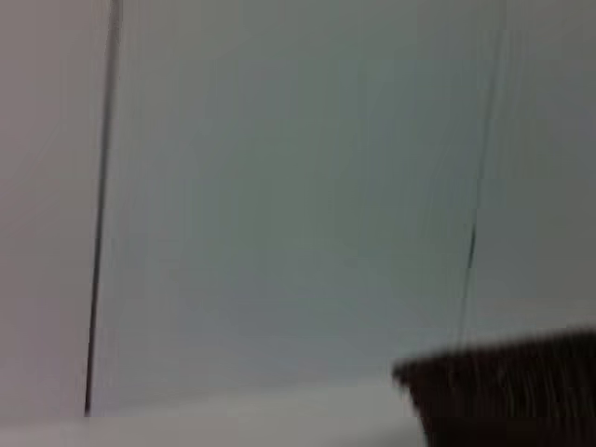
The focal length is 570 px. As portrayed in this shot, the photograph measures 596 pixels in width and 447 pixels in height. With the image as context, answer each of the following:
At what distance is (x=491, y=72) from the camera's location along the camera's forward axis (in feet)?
1.883

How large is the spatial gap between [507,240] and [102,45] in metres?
0.462

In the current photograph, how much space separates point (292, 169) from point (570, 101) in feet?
1.126

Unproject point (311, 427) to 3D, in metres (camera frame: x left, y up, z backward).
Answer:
(-0.018, -0.187, -0.528)

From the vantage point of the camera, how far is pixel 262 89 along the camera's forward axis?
478 millimetres

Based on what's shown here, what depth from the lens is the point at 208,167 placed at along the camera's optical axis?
0.475m

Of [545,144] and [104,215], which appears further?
[545,144]

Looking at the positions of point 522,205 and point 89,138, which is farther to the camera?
point 522,205

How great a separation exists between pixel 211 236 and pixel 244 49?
15.8cm

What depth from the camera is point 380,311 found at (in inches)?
23.15

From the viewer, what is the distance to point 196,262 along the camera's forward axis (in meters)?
0.491

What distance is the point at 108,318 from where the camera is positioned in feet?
1.544

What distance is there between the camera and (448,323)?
2.080ft

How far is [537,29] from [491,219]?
0.199 m

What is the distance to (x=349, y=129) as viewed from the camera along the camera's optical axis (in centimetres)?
52.3

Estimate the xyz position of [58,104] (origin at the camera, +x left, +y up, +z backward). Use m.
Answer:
(0.168, 0.088, -0.413)

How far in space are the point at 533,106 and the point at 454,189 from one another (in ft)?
0.409

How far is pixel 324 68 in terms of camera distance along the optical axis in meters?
0.498

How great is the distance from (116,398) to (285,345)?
161 millimetres

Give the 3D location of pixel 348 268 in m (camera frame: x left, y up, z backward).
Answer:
(-0.056, -0.042, -0.558)
